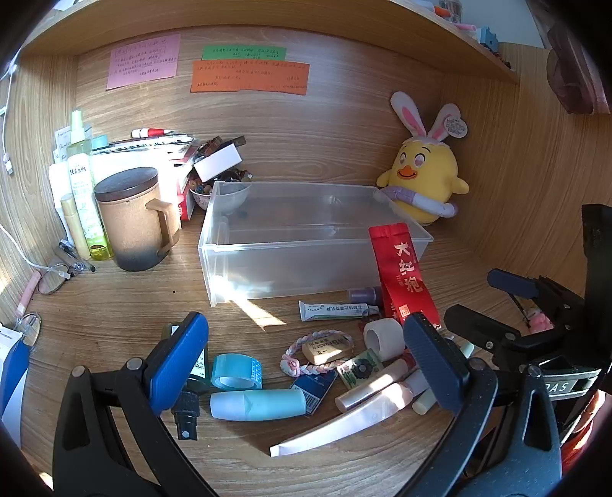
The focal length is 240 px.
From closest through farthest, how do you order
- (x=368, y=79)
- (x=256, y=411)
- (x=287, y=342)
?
1. (x=256, y=411)
2. (x=287, y=342)
3. (x=368, y=79)

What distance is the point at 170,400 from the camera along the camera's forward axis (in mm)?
61

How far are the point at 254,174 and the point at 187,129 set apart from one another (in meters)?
0.158

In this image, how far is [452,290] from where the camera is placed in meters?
0.291

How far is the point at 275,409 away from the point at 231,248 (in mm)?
135

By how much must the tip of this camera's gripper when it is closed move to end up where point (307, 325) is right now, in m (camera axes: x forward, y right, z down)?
(0.096, 0.001, 0.043)

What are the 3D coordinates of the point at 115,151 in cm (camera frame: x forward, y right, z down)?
(21.3, -25.0, -12.6)

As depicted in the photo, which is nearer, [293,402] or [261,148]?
[293,402]

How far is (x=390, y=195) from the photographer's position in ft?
1.340

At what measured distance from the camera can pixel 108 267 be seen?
0.239 m

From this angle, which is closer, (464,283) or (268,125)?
(464,283)

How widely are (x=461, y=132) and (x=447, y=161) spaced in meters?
0.093

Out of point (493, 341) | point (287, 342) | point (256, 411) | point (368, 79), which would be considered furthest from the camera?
point (368, 79)

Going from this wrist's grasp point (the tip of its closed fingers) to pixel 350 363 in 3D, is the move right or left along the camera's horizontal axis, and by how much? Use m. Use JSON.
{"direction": "right", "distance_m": 0.037}

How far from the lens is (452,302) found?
27.0 cm

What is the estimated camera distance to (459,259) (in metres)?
0.362

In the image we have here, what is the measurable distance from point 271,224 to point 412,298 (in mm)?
237

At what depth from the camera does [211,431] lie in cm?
12.6

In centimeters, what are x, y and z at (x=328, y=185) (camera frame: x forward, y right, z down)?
(35.1, 3.4, -9.6)

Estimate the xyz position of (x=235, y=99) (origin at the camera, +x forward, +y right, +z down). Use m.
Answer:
(0.340, -0.124, -0.261)

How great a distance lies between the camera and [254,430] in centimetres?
13.4

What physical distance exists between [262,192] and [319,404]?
0.280 m

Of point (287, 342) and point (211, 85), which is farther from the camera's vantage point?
point (211, 85)

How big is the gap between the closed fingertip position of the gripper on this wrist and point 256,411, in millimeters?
90

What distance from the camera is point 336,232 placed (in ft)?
1.222

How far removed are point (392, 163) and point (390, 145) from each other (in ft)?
0.140

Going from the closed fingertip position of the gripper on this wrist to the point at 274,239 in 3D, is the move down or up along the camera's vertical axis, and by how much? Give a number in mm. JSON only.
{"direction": "up", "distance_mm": 46}
